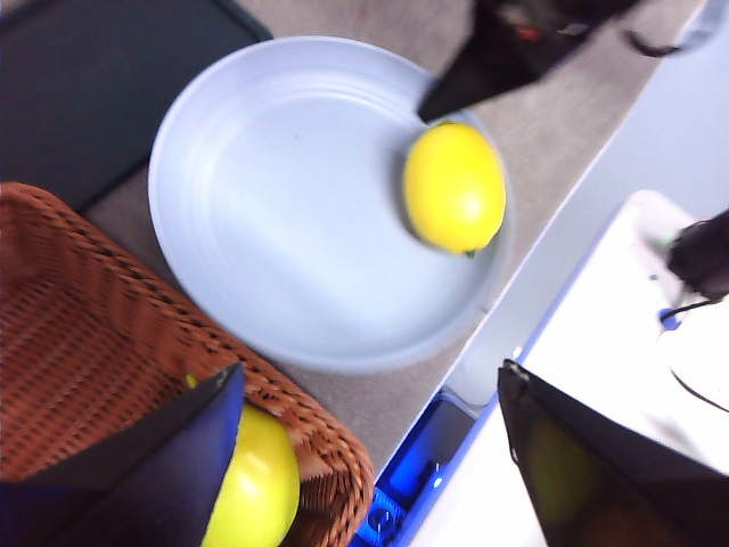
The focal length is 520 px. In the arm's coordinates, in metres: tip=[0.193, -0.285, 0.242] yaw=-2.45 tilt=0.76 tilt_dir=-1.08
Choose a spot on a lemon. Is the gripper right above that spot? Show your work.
Lemon: pixel (256, 504)
Going straight down, the gripper lands at: (318, 436)
Error right in the image ≈ -0.031 m
Error up in the image ≈ -0.034 m
Image right, in the arm's axes = (cos(yaw), sin(yaw)) = (cos(-2.45), sin(-2.45)) = (-0.770, -0.638)
Image up, in the arm's axes = (-sin(yaw), cos(yaw)) = (0.638, -0.770)
Move = error right · image right + error up · image up = -0.031 · (-0.770, -0.638) + (-0.034) · (0.638, -0.770) = (0.002, 0.046) m
Target = tip + move = (0.193, -0.285) + (0.002, 0.046) = (0.195, -0.239) m
Length of the move = √(0.002² + 0.046²) = 0.046 m
Lined up (within 0.02 m)? 0.046 ≥ 0.02, so no
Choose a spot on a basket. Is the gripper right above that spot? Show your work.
Basket: pixel (103, 342)
Going straight down, the gripper lands at: (318, 436)
Error right in the image ≈ -0.137 m
Error up in the image ≈ 0.062 m
Image right, in the arm's axes = (cos(yaw), sin(yaw)) = (cos(-2.45), sin(-2.45)) = (-0.770, -0.638)
Image up, in the arm's axes = (-sin(yaw), cos(yaw)) = (0.638, -0.770)
Move = error right · image right + error up · image up = -0.137 · (-0.770, -0.638) + 0.062 · (0.638, -0.770) = (0.145, 0.040) m
Target = tip + move = (0.193, -0.285) + (0.145, 0.040) = (0.338, -0.245) m
Length of the move = √(0.145² + 0.040²) = 0.150 m
Lined up (within 0.02 m)? 0.150 ≥ 0.02, so no
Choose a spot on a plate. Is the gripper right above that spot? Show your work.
Plate: pixel (279, 150)
Going straight down, the gripper lands at: (318, 436)
Error right in the image ≈ -0.034 m
Error up in the image ≈ 0.211 m
Image right, in the arm's axes = (cos(yaw), sin(yaw)) = (cos(-2.45), sin(-2.45)) = (-0.770, -0.638)
Image up, in the arm's axes = (-sin(yaw), cos(yaw)) = (0.638, -0.770)
Move = error right · image right + error up · image up = -0.034 · (-0.770, -0.638) + 0.211 · (0.638, -0.770) = (0.161, -0.141) m
Target = tip + move = (0.193, -0.285) + (0.161, -0.141) = (0.354, -0.426) m
Length of the move = √(0.161² + (-0.141)²) = 0.214 m
Lined up (within 0.02 m)? 0.214 ≥ 0.02, so no
